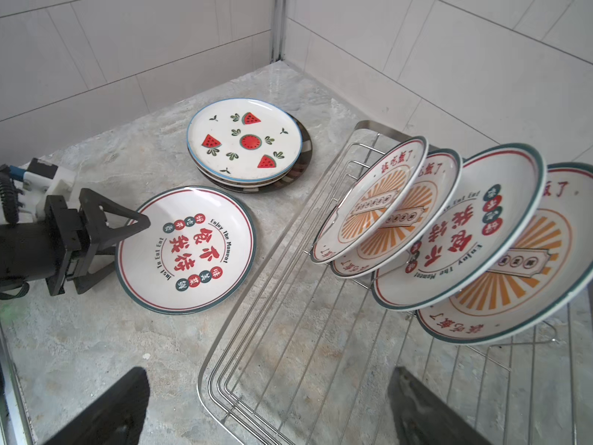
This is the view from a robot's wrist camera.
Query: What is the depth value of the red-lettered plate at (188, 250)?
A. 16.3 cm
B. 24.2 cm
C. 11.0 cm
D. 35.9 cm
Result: D.
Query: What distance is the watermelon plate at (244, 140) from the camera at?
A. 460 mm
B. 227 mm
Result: A.
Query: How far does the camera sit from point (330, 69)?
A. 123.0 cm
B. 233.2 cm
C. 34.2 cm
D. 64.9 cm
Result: D.
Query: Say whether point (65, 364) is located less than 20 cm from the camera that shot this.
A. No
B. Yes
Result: A.
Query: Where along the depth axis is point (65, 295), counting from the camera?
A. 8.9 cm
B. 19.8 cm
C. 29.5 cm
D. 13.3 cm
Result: C.
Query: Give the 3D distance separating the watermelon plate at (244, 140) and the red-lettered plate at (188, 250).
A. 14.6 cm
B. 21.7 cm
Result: B.
